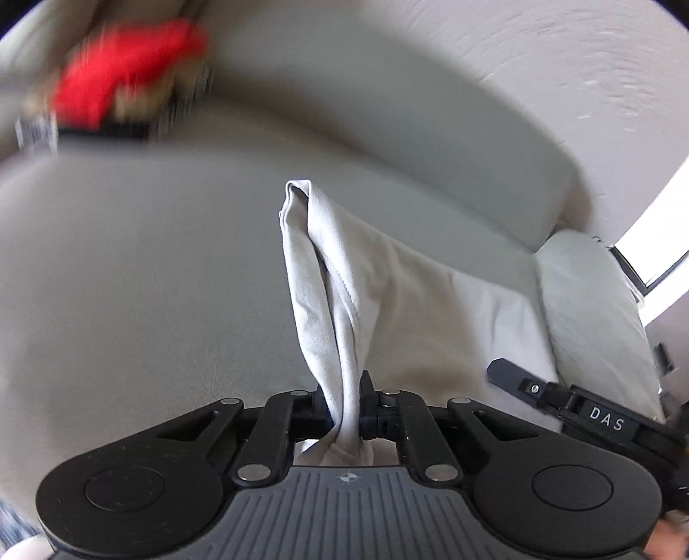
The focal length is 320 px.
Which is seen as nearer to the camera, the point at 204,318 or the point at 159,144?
the point at 204,318

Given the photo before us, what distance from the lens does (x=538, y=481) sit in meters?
0.051

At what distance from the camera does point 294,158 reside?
0.445 meters

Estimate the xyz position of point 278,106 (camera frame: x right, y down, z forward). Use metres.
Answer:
(-0.134, -0.357, 0.501)

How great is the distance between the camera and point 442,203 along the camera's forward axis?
22.24 inches

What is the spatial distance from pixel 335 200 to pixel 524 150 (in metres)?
0.421

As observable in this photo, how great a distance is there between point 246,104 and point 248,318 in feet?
1.533

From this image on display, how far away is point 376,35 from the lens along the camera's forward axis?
1.476 feet

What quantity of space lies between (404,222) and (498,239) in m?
0.263

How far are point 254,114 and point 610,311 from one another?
793 mm

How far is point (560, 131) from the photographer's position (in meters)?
0.563

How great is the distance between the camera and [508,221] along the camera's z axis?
59.1cm

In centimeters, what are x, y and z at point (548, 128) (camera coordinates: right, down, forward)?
(46.9, -40.6, 56.8)

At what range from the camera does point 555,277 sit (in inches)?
21.82

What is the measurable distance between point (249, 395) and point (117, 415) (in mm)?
95

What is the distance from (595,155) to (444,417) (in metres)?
0.867

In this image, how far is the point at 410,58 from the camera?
18.34 inches

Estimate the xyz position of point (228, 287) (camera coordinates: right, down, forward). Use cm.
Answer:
(-10.4, -1.1, 25.9)

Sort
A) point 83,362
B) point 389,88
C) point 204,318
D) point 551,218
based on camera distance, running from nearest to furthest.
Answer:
point 83,362
point 204,318
point 389,88
point 551,218

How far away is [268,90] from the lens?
48.7cm

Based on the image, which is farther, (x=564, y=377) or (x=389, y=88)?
(x=389, y=88)

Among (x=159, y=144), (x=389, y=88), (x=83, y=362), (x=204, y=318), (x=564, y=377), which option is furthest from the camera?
(x=389, y=88)

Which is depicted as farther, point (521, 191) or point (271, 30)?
point (521, 191)
